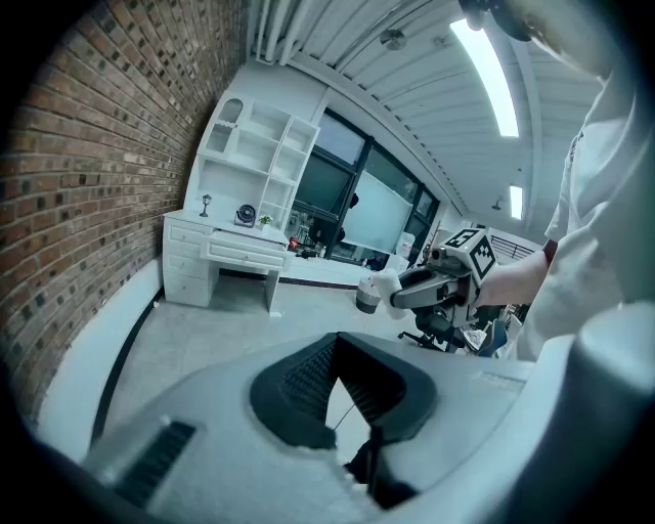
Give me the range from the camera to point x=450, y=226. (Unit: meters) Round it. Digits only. 3.8
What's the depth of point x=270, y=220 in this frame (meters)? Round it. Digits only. 1.4
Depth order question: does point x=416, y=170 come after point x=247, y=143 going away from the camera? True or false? True.
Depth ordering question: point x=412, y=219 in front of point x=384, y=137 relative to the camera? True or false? False.
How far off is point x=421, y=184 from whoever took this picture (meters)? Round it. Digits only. 3.1
